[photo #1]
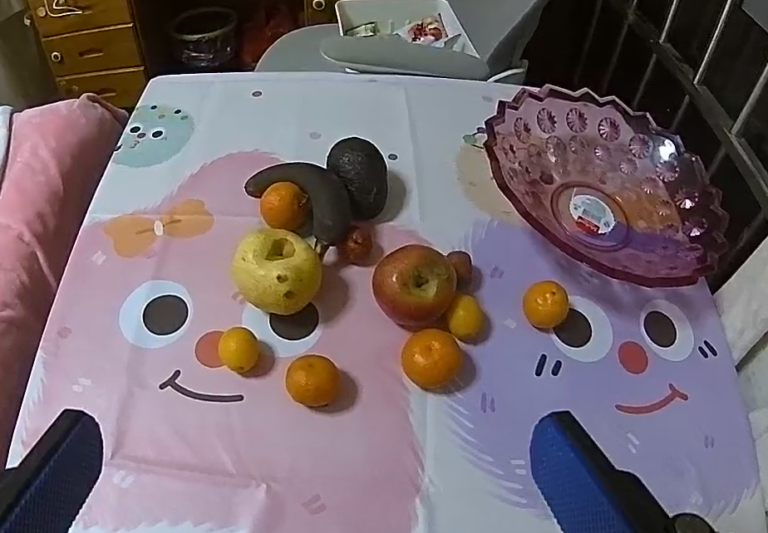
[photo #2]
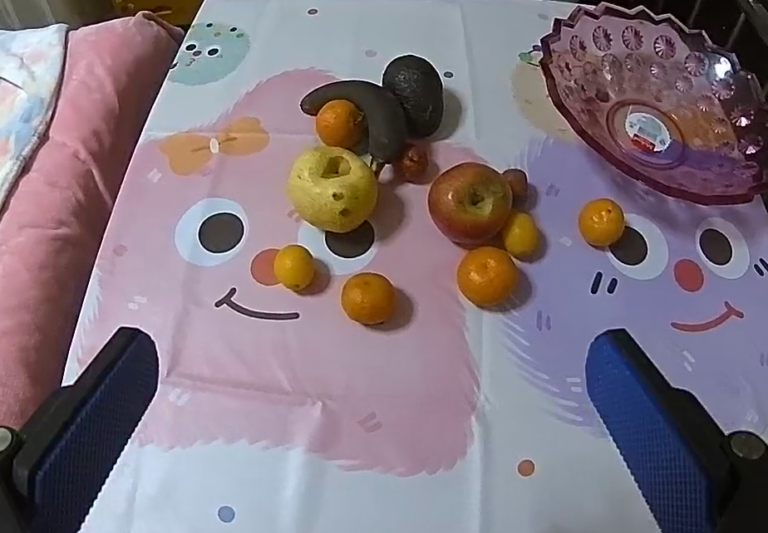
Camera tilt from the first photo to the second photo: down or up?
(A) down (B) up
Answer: A
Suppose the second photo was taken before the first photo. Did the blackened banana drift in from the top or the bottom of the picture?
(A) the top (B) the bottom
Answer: A
